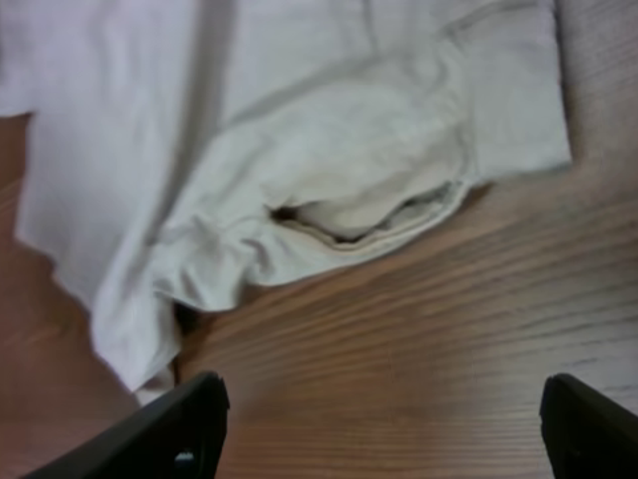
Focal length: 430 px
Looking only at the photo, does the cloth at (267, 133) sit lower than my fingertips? No
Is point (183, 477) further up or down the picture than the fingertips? Down
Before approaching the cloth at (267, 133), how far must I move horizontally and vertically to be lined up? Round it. Left: 7 cm, up: 2 cm
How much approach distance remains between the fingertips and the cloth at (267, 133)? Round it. About 20 cm
